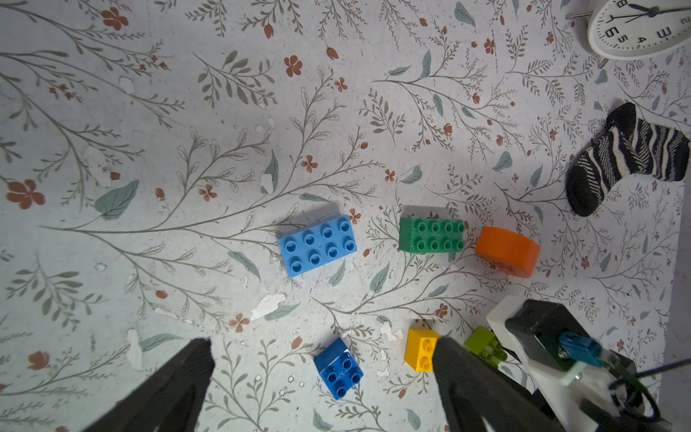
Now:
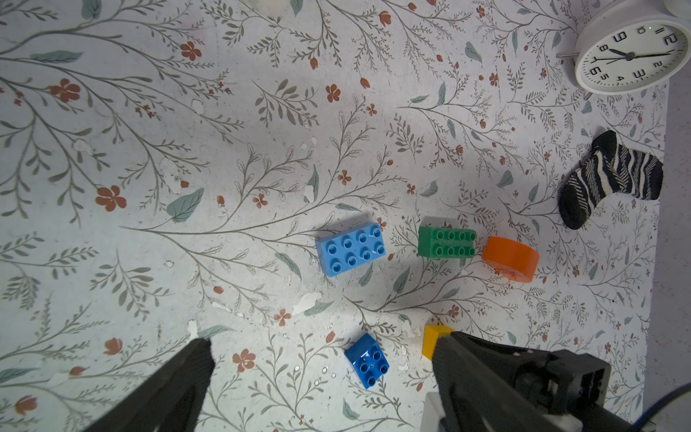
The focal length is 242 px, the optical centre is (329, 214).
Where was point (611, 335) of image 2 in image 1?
[625, 331]
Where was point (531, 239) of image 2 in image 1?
[533, 229]
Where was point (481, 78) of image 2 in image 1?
[474, 45]
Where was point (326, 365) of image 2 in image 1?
[293, 373]
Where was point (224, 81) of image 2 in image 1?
[158, 54]
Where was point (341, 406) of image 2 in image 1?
[311, 417]
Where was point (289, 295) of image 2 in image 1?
[246, 297]
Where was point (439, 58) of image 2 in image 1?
[423, 22]
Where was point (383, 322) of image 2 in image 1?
[358, 325]
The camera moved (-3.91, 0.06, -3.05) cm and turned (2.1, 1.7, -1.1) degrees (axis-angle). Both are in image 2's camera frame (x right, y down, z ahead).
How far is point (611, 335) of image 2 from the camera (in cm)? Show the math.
Match in image 1: (625, 331)
Lens distortion: small, but non-square pixels can throw off triangulation
Estimated depth ≈ 40.2 cm
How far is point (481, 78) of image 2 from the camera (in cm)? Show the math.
Match in image 1: (474, 45)
Lens distortion: small, but non-square pixels can throw off triangulation
Estimated depth ≈ 30.7 cm
